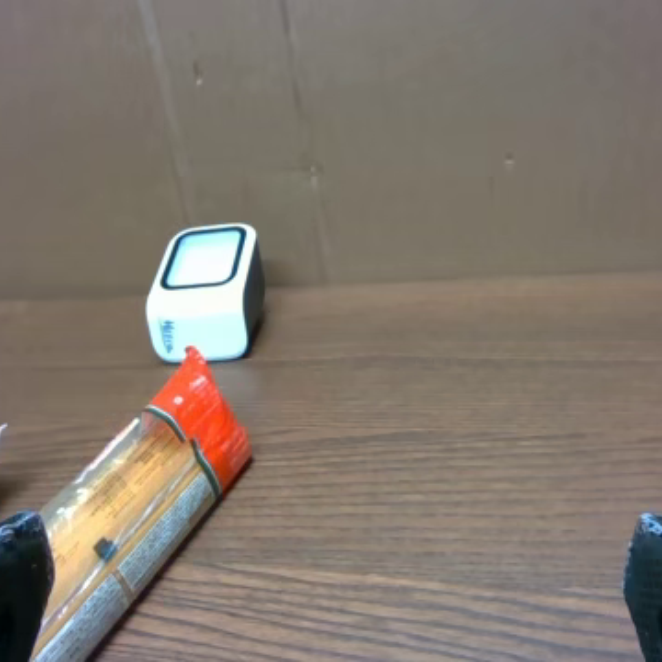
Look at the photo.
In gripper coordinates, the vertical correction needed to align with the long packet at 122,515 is 137 millimeters down.
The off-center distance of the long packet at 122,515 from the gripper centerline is 107 millimeters to the left.
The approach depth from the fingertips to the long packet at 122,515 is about 159 millimeters.
